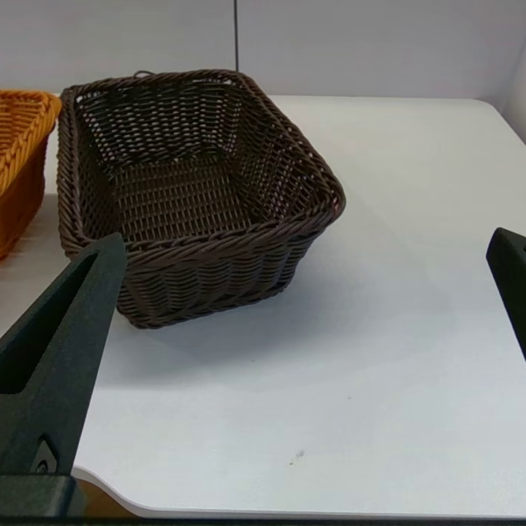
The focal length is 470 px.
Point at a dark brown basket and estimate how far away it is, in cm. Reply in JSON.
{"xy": [191, 170], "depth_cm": 53.9}
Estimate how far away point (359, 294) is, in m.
0.390
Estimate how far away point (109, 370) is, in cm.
32.9
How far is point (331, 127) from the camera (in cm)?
64.0
